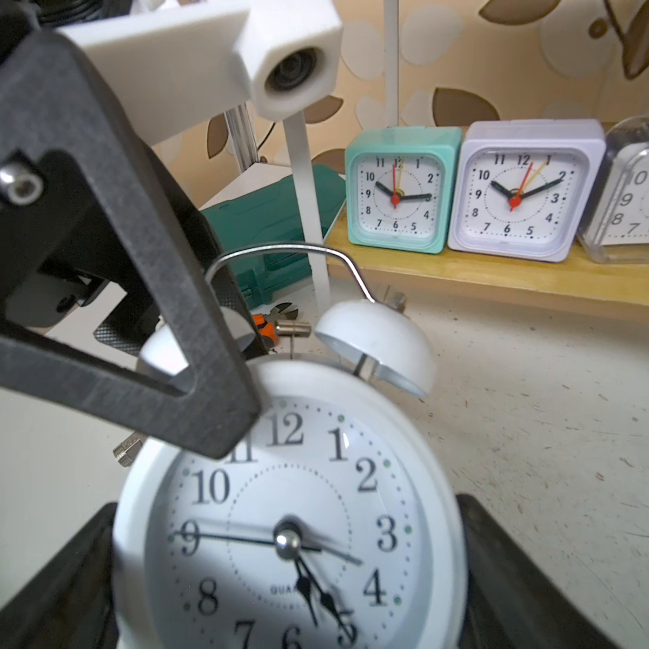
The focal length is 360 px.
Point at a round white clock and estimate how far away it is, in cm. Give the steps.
Pixel: (296, 544)
Opposite edges: (119, 503), (456, 503)
Apparent size = 456 - 119 = 337 px
True size ~ 6.9 cm
Depth = focal length * true size / apparent size = 360 * 6.9 / 337 = 7.4 cm
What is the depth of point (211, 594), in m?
0.076
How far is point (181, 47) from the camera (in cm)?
9.5
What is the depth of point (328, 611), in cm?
7.5
